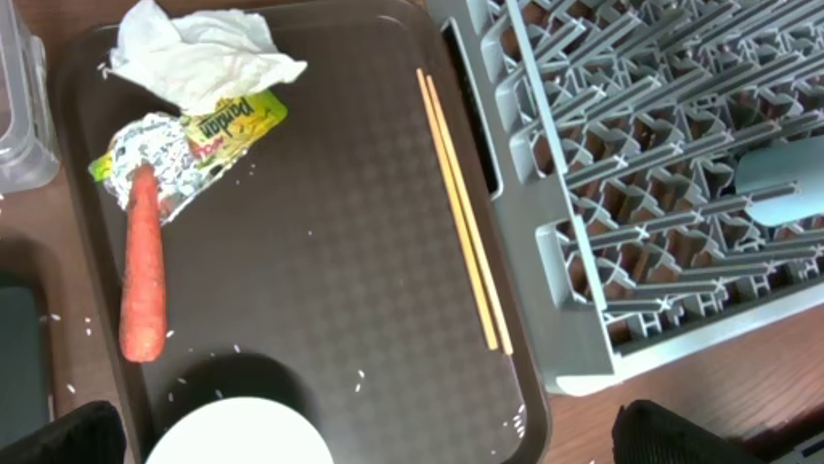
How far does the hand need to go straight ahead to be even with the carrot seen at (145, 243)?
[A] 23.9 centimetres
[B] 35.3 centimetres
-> [A] 23.9 centimetres
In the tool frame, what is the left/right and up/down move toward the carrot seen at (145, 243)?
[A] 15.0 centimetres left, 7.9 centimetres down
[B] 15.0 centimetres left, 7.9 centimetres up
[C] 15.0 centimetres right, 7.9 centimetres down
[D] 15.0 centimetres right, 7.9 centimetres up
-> [A] 15.0 centimetres left, 7.9 centimetres down
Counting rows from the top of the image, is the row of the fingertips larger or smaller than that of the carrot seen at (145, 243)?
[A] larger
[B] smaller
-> [A] larger
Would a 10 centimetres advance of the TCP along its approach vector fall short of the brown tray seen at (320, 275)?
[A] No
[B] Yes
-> [B] Yes
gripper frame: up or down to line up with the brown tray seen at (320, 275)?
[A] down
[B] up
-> [A] down
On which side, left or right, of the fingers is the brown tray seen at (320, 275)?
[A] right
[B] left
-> [B] left
